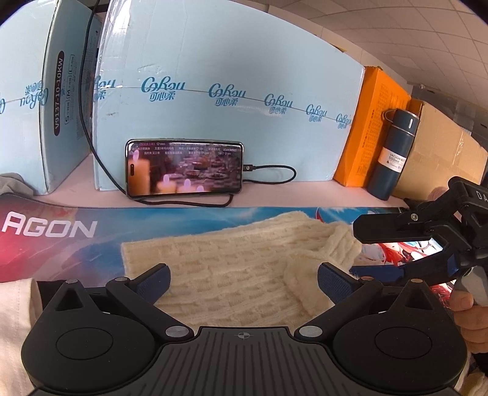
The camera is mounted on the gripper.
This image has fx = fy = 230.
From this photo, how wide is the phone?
Roughly 2.8 inches.
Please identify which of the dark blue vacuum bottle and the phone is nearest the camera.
The phone.
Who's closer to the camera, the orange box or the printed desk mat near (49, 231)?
The printed desk mat.
